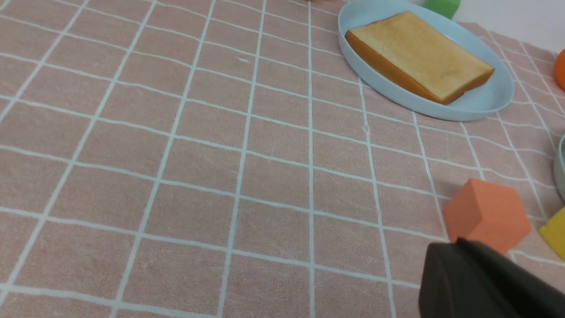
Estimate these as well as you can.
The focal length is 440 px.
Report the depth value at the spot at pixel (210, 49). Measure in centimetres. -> 41.9
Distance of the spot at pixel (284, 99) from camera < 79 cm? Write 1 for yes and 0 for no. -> 1
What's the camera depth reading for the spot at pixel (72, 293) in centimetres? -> 21.6
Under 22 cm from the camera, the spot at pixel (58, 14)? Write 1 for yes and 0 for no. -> 0
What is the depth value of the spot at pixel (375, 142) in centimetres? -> 40.1
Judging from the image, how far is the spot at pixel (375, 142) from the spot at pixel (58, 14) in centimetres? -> 29.0
